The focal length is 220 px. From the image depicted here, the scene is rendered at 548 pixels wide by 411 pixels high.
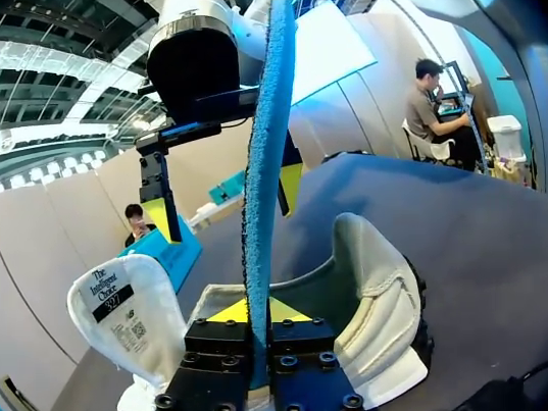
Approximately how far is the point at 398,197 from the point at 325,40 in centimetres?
164.5

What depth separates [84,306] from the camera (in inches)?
2.97

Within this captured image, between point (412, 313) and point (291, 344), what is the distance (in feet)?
0.230

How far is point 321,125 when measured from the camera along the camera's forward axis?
201.5 centimetres

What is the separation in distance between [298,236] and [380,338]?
13.15 inches

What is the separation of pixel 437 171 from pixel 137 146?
470 millimetres

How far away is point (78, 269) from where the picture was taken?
4.081 ft

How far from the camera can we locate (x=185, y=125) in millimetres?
167

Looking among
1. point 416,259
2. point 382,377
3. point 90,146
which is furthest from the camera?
point 90,146

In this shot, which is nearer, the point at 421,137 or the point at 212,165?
the point at 421,137

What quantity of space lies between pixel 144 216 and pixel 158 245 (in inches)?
84.24

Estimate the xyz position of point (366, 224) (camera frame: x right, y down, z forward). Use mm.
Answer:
(50, 10, 108)

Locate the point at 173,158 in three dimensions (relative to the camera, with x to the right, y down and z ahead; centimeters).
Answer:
(-121.0, -58.7, 239.6)

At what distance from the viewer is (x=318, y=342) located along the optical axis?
67 millimetres

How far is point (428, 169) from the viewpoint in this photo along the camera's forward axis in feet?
1.169

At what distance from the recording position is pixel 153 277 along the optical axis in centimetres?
12.2

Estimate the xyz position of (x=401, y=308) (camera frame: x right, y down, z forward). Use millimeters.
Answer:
(65, 50, 86)

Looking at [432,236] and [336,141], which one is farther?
[336,141]

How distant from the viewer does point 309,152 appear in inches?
84.37

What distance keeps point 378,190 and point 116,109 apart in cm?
689.6

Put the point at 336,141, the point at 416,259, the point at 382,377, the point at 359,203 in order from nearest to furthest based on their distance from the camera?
the point at 382,377 → the point at 416,259 → the point at 359,203 → the point at 336,141

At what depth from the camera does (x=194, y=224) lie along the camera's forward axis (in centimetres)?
203.1

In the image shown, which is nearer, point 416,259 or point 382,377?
point 382,377
